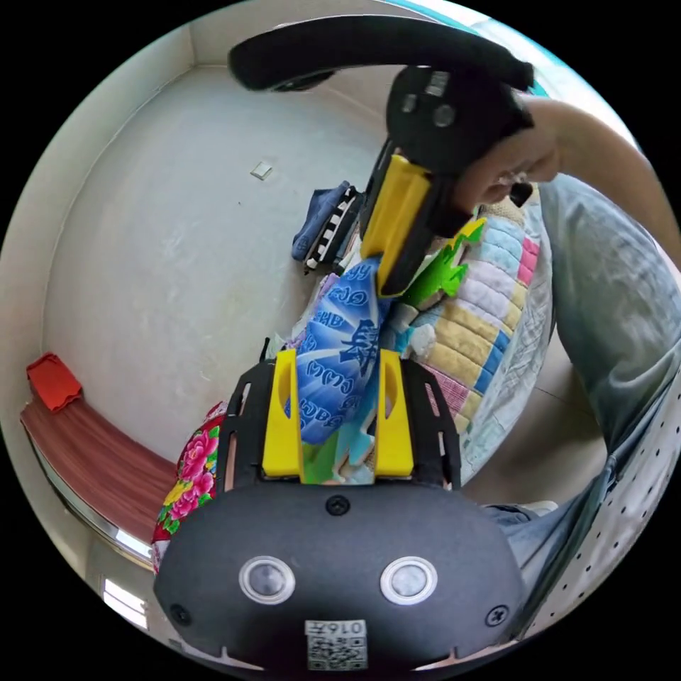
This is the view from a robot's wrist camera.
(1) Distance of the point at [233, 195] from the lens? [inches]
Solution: 39.2 inches
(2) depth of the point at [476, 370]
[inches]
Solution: 9.3 inches
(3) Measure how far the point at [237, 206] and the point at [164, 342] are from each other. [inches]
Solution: 42.4 inches
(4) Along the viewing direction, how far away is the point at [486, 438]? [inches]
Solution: 11.8 inches
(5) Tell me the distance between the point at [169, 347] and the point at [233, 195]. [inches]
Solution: 45.3 inches
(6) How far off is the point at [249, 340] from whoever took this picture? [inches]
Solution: 51.1 inches
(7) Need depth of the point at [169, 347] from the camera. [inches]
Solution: 43.8 inches
